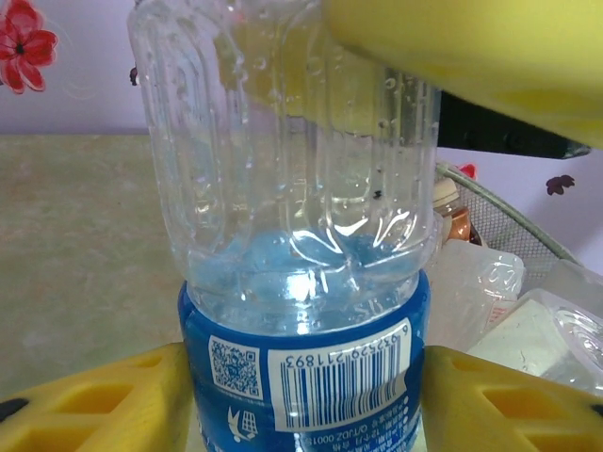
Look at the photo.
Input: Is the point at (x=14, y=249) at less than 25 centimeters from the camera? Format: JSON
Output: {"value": false}
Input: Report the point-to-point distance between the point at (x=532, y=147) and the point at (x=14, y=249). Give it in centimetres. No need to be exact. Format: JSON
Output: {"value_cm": 47}
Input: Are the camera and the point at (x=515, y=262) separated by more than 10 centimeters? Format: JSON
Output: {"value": true}
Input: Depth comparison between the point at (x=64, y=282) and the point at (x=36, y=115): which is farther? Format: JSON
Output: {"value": "point at (x=36, y=115)"}
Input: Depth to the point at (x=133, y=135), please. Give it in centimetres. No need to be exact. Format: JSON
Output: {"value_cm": 61}
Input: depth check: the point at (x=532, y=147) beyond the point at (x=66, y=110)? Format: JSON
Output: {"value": false}
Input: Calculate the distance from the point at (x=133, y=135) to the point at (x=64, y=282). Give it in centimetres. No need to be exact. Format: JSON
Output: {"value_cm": 31}
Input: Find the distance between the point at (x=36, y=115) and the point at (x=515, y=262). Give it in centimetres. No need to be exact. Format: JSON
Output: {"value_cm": 61}
